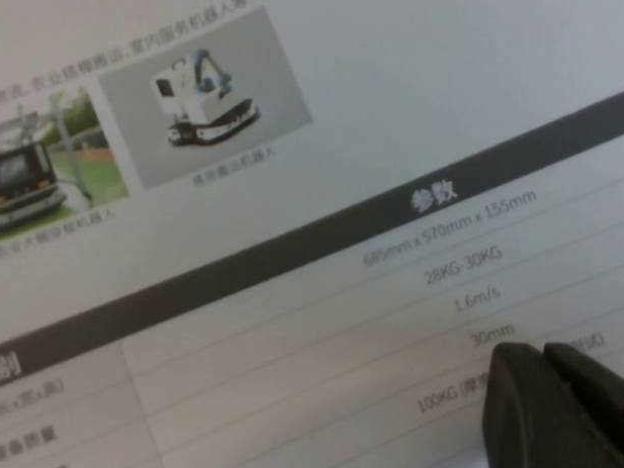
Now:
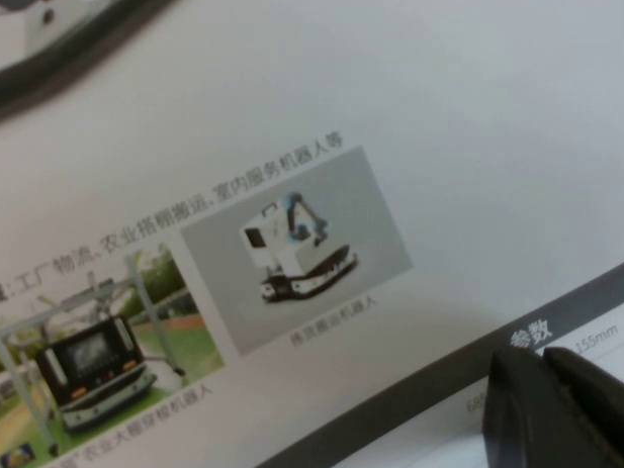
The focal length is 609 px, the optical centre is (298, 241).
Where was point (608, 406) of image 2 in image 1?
on the gripper
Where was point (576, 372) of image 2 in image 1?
on the gripper
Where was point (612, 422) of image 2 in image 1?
on the gripper
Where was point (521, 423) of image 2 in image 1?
on the gripper
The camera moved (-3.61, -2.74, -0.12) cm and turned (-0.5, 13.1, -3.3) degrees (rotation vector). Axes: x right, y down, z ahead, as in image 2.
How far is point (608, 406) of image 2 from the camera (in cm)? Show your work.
Match in image 1: it moves with the camera, so can't triangulate
Depth ≈ 8.9 cm
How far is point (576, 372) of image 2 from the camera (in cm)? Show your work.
Match in image 1: it moves with the camera, so can't triangulate
Depth ≈ 9.9 cm
